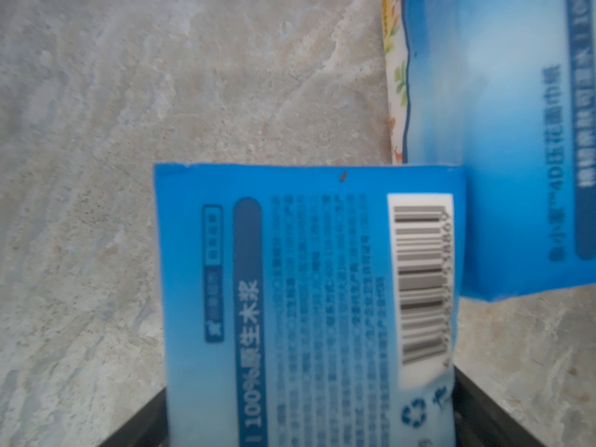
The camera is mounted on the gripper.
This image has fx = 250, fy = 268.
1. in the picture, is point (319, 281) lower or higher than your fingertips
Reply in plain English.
Point (319, 281) is higher in the picture.
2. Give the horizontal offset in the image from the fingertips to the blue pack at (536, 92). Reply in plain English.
Close to 6.0 cm to the right.
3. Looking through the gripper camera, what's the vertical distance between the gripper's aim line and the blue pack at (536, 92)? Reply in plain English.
A correction of 8.8 cm up.
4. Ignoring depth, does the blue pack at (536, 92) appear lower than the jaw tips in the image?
No.
